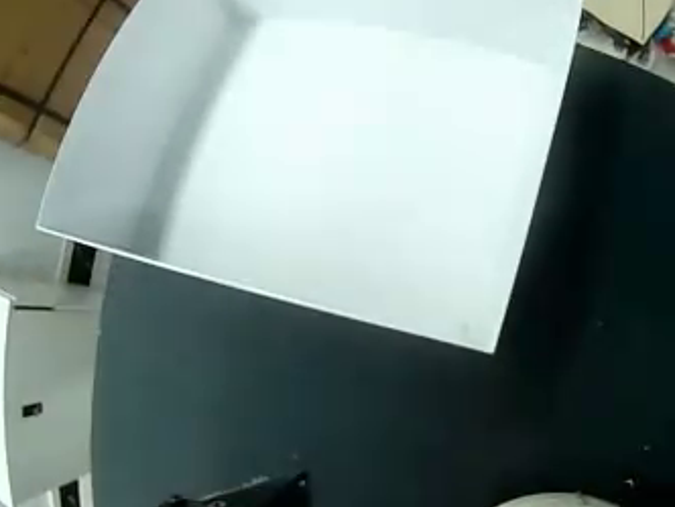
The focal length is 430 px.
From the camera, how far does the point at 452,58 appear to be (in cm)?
39.3

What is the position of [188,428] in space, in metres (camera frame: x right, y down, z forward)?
(-0.161, 0.164, 0.394)

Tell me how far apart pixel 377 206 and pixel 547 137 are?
0.588ft

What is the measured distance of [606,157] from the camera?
345mm

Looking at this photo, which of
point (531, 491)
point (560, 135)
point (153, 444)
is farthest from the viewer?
point (153, 444)

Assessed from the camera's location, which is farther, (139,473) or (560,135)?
(139,473)

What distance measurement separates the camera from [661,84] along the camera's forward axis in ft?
1.132

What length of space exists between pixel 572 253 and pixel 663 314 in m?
0.109

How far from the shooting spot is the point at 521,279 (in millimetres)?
344

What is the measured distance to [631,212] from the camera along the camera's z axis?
331 mm

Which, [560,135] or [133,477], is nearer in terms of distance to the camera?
[560,135]

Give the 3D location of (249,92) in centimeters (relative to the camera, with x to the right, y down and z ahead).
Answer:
(-10.3, -17.2, 43.6)

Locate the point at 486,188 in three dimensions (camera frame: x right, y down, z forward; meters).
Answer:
(0.129, -0.060, 0.363)

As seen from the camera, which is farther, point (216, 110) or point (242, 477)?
point (216, 110)

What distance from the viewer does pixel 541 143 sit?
23.9 cm

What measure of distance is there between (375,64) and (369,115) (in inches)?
2.40

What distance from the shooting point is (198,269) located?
16.26 inches

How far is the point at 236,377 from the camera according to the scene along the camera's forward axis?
1.274ft

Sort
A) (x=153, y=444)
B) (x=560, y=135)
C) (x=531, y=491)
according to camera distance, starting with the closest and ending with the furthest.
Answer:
(x=531, y=491) → (x=560, y=135) → (x=153, y=444)

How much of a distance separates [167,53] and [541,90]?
380mm

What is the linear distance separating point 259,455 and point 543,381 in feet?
0.893

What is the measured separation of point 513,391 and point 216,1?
518 mm

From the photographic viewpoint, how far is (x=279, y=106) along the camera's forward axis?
1.388 ft
